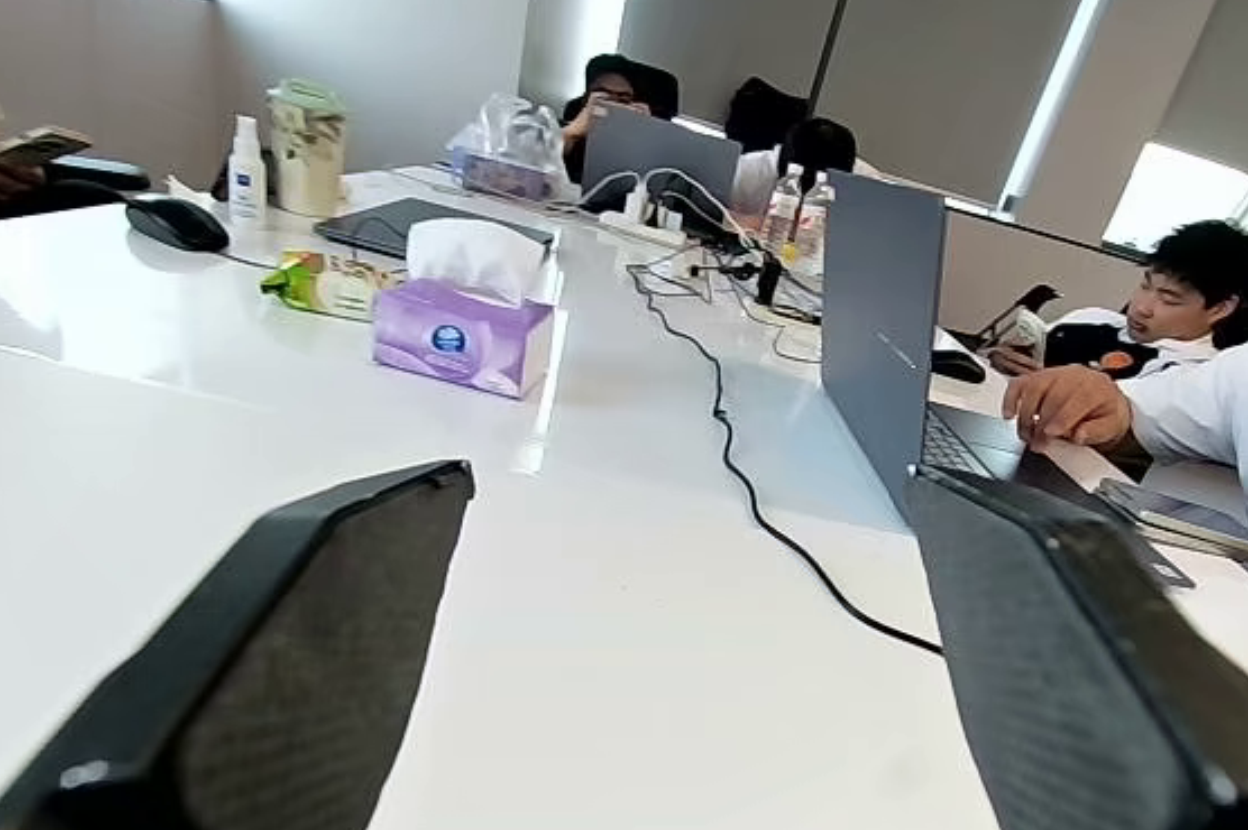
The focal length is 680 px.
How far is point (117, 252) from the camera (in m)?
0.634
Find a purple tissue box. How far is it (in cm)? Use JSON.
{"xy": [438, 330], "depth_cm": 53.7}
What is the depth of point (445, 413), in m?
0.506
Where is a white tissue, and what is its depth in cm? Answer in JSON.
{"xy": [483, 259], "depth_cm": 55.6}
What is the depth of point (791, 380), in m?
0.772
